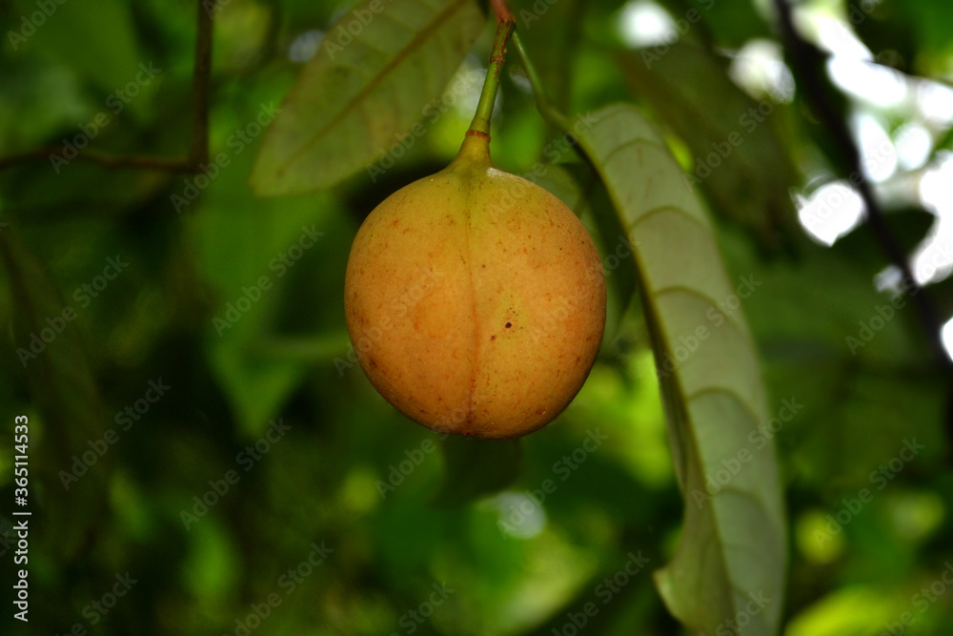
> will need to grip the yellow-orange fruit at column 476, row 298, how wide is it
I need it in centimeters. Just the number.
5.4
> How long is it, the fruit stem at column 491, row 80, in centimeters? Just the number.
2.7
> From the camera, how far is the yellow-orange fruit at column 476, row 298, in centimeters? Just the number.
25.6
